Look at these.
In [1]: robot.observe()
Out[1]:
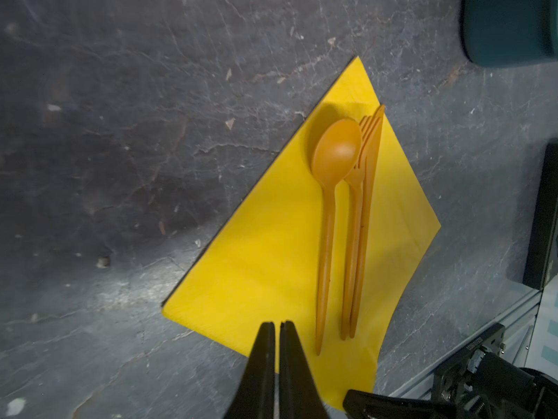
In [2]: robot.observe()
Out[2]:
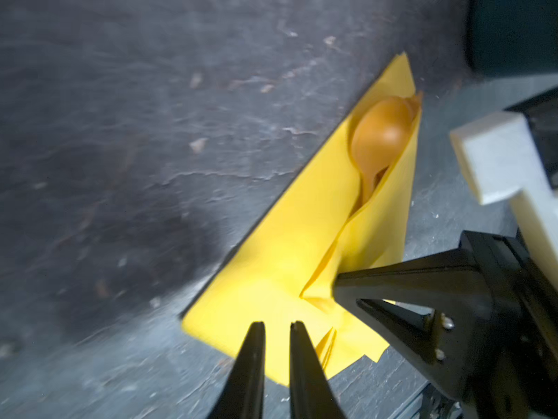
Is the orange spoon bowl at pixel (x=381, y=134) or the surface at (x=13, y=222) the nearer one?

the surface at (x=13, y=222)

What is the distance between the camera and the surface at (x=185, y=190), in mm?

around 102 mm

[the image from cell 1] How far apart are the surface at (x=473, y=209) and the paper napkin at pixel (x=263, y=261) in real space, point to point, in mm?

around 293 mm

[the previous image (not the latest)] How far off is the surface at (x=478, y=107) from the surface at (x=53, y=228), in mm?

around 378 mm

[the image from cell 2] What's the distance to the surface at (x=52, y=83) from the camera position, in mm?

around 73 mm

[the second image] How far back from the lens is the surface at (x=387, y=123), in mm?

around 142 mm

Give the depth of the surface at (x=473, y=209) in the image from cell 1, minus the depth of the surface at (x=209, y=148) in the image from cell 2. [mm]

195 mm

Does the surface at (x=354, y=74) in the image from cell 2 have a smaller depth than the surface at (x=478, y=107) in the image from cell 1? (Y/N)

Y

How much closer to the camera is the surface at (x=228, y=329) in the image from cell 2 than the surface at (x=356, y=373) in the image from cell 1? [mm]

107 mm

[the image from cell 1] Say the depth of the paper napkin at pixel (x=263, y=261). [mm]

around 162 mm

